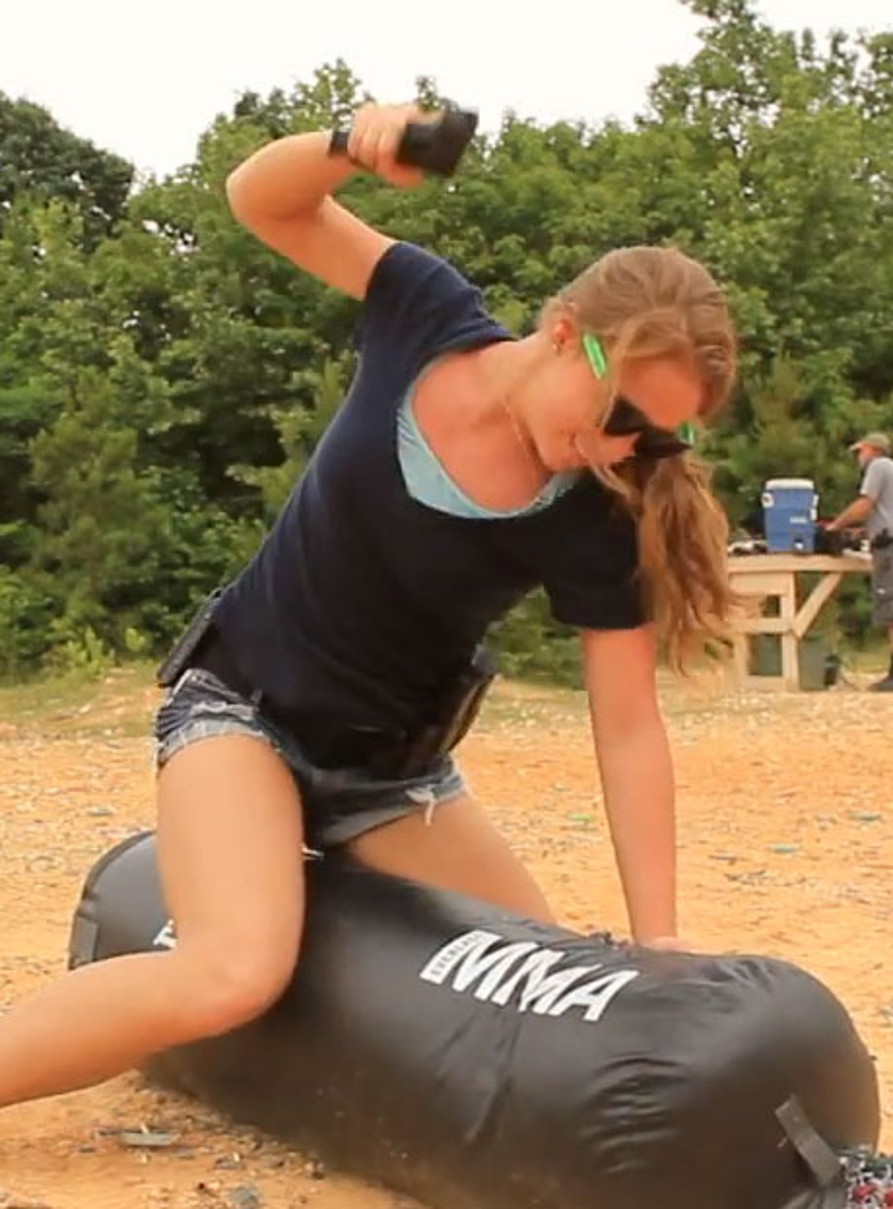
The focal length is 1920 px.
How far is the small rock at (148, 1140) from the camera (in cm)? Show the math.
Opposite edges: (117, 1137), (179, 1142)
Actual size ≈ 9.7 cm
Apparent size = √((179 - 117)² + (1142 - 1137)²) = 62 px
Distance from the camera = focal length · actual size / apparent size = 1920 · 9.7 / 62 = 300.4 cm
